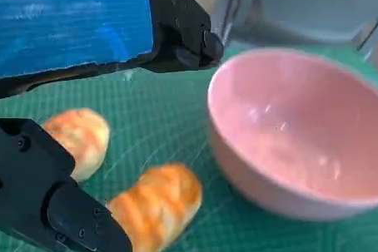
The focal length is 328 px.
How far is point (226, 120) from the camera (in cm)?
36.0
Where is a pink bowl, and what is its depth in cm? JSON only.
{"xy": [314, 151], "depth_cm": 36.5}
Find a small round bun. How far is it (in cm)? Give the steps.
Position in the image: (79, 140)
Edges: (67, 111), (99, 166)
Span in pixels = √((99 − 67)² + (166 − 111)²) = 64 px
Real span ≈ 6.7 cm
Distance from the camera = focal length × real span / span in pixels = 328 × 6.7 / 64 = 34.3 cm
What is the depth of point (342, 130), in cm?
34.9
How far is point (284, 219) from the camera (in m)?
0.33
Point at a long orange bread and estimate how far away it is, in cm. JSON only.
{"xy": [152, 214], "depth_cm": 27.8}
